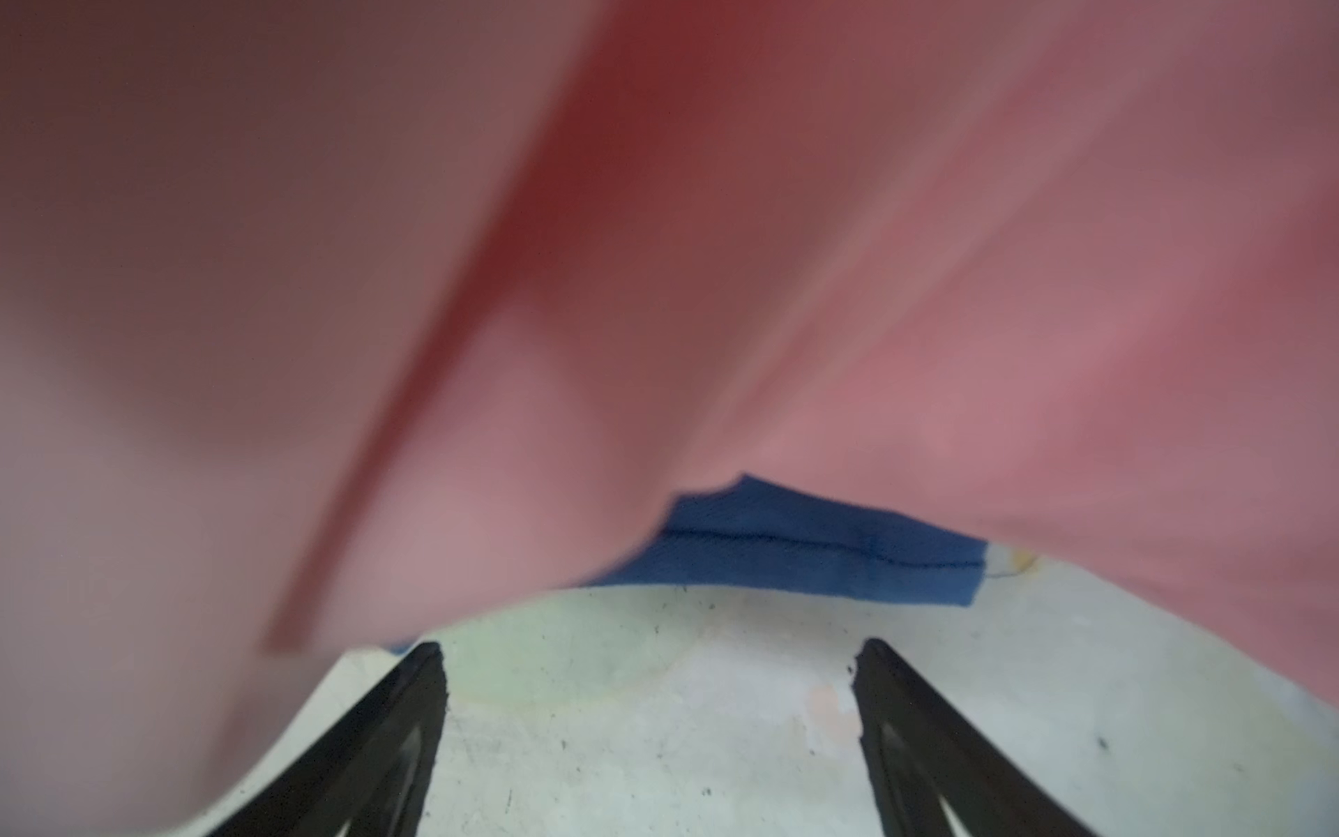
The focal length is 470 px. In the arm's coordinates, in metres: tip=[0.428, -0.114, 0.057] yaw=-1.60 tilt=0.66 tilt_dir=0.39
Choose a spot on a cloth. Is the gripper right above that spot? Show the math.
Cloth: pixel (797, 555)
Where the gripper would land: (698, 610)
Error right in the image ≈ 0.029 m
Error up in the image ≈ 0.018 m
Image right, in the arm's axes = (cos(yaw), sin(yaw)) = (cos(-1.60), sin(-1.60)) = (-0.029, -1.000)
Image up, in the arm's axes = (-sin(yaw), cos(yaw)) = (1.000, -0.029)
Move = error right × image right + error up × image up = 0.029 × (-0.029, -1.000) + 0.018 × (1.000, -0.029) = (0.017, -0.030) m
Goal = tip + move = (0.428, -0.114) + (0.017, -0.030) = (0.445, -0.144) m
Distance to move = √(0.017² + (-0.030)²) = 0.034 m
Lined up (within 0.02 m)? 0.034 ≥ 0.02, so no
